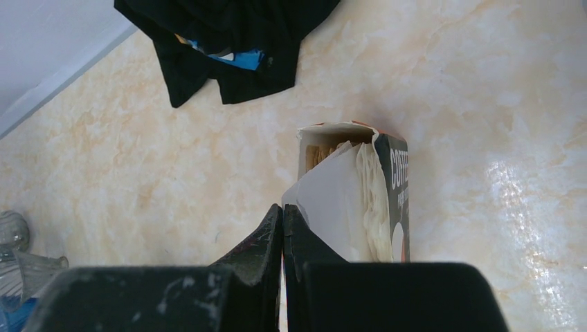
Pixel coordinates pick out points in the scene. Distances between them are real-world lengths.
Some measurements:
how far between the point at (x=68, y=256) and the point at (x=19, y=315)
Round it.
12 cm
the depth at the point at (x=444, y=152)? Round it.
28 cm
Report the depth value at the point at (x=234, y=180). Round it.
38 cm
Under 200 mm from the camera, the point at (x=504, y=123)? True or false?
false
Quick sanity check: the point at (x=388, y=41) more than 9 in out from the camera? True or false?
true
